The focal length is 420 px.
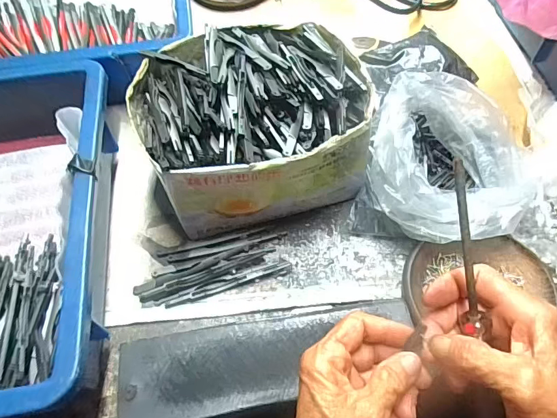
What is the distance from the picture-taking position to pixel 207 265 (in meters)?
0.342

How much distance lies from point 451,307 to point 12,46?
460mm

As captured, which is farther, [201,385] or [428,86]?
[428,86]

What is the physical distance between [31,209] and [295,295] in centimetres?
24.9

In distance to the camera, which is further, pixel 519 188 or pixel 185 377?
pixel 519 188

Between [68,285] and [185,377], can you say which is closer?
[68,285]

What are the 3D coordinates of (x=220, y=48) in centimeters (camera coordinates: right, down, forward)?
(-4.7, -13.0, 34.0)

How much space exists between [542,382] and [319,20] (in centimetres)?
45.3

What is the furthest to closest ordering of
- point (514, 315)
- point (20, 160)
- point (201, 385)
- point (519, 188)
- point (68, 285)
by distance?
point (20, 160)
point (519, 188)
point (201, 385)
point (68, 285)
point (514, 315)

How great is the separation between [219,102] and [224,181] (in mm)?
61

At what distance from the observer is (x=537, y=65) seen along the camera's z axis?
44.8cm

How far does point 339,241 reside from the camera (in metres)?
0.357

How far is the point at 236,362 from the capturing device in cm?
29.9

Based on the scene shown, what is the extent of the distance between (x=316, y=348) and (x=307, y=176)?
0.127m

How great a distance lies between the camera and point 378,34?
49.5 cm

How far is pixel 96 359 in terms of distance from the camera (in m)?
0.306

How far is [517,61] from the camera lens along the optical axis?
0.460 m

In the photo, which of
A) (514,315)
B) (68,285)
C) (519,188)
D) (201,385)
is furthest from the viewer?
(519,188)

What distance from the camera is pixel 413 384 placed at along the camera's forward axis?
9.90 inches

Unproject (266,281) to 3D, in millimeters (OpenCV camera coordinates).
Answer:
(-9, 59, 343)

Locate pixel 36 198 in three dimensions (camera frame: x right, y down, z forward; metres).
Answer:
(-0.219, -0.010, 0.384)

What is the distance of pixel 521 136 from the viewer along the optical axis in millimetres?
411

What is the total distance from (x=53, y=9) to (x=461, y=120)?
1.382 feet
